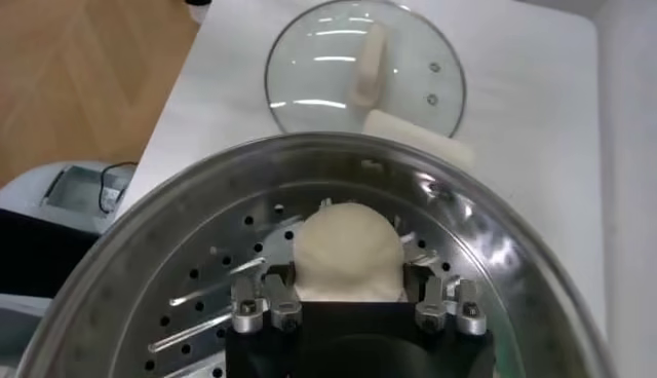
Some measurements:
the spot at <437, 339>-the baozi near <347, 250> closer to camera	The spot at <437, 339>
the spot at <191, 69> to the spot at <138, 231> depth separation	28.1 centimeters
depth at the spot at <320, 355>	12.6 centimeters
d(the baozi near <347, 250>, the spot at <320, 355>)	10.3 centimeters
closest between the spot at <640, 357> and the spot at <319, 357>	The spot at <319, 357>
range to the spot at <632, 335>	37.0 centimeters
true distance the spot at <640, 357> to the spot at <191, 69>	64.6 centimeters
